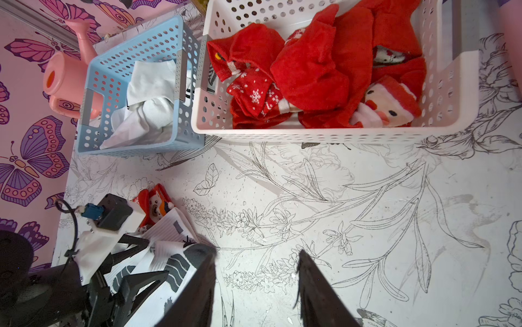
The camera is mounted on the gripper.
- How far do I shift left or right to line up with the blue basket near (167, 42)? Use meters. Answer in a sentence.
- The left/right gap between the gripper fingers and the blue basket near (167, 42) measures 0.179 m left.
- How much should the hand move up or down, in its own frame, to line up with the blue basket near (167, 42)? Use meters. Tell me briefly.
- It's 0.119 m up.
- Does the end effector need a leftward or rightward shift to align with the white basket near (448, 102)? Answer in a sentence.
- Horizontally, the white basket near (448, 102) is offset from the gripper to the right.
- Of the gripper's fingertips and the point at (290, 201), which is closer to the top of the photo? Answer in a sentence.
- The point at (290, 201) is closer to the top edge than the gripper's fingertips.
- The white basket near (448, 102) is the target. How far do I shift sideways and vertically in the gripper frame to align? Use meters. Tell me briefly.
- Move 0.169 m right and 0.058 m up.
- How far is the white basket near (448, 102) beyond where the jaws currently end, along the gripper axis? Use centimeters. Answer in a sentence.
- Depth-wise, along the approach, the white basket near (448, 102) lies in front of the fingers by 10.5 cm.
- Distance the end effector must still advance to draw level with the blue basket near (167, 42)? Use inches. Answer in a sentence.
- The axial distance from the jaws to the blue basket near (167, 42) is 14.1 in.
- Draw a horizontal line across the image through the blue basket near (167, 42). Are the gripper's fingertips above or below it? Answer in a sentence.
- In the image, the gripper's fingertips are below the blue basket near (167, 42).
